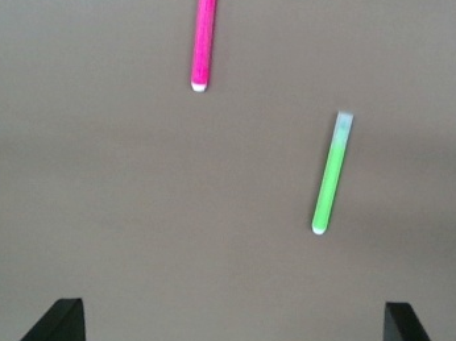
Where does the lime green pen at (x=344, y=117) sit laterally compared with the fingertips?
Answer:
8.7 cm right
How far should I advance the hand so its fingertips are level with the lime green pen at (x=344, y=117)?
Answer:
36.5 cm
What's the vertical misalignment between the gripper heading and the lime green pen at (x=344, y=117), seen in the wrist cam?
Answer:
3.0 cm up
